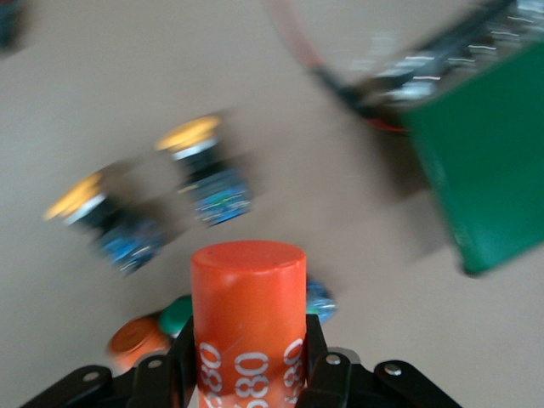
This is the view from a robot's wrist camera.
Depth estimate for the yellow cap at (197, 131), please. Report lengths in mm. Format: JSON
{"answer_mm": 232}
I need the length of the yellow cap at (197, 131). Report lengths in mm. Format: JSON
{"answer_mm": 55}
